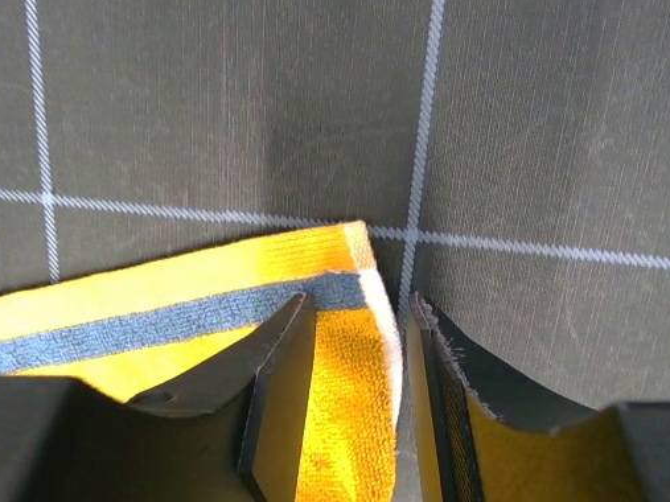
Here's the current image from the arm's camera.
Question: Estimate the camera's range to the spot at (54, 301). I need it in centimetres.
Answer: 16.5 centimetres.

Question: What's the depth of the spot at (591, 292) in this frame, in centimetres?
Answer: 14.0 centimetres.

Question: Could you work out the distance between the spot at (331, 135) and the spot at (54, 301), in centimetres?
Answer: 10.1 centimetres.

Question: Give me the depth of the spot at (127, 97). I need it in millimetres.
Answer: 145 millimetres.

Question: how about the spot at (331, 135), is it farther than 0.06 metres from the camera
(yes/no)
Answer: Yes.

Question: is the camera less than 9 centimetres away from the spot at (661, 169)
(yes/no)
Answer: No.

